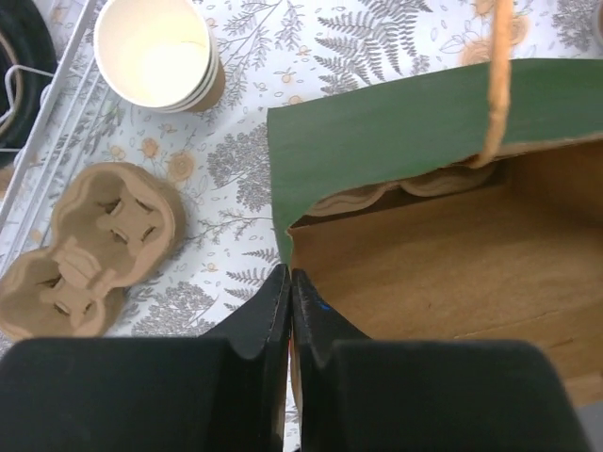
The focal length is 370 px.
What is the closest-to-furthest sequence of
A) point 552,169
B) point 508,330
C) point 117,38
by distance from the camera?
1. point 508,330
2. point 552,169
3. point 117,38

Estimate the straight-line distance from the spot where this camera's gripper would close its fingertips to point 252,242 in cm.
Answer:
26.8

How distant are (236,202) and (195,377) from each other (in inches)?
15.05

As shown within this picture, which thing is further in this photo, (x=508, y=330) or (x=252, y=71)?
(x=252, y=71)

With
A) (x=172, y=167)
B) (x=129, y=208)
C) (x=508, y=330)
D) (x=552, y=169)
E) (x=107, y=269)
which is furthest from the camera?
(x=172, y=167)

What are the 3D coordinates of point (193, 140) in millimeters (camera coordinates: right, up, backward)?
(-108, 96, -398)

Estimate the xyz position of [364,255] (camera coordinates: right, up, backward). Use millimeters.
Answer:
(54, -20, -287)

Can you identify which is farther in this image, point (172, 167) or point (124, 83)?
point (172, 167)

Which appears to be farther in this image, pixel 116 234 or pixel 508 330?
pixel 116 234

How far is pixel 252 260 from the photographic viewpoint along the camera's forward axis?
0.417 m

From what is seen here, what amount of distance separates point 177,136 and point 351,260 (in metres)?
0.238

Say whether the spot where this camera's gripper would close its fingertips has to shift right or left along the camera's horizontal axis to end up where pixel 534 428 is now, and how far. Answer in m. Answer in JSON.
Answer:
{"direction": "right", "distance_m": 0.020}

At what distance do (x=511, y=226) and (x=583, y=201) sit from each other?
0.140ft

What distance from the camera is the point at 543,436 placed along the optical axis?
28 millimetres

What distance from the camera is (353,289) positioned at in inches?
10.35

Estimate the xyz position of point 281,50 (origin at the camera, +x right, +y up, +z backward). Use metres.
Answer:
(-0.013, 0.185, -0.381)

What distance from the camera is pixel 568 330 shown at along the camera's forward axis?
192mm

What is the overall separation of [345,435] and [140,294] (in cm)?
44.2

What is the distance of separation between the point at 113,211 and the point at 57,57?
0.527ft

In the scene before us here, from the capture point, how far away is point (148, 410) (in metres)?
0.029

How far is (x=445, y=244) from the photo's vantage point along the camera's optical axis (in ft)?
0.869

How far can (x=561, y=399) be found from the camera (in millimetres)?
31

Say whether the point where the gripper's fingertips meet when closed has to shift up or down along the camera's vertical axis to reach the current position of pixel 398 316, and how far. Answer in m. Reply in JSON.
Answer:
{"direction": "down", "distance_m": 0.037}

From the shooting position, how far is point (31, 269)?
1.154 feet

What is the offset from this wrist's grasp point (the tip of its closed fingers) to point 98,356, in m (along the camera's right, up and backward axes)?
(-0.016, 0.007, 0.117)

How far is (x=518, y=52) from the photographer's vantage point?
14.71 inches

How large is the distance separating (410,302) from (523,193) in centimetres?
12.1
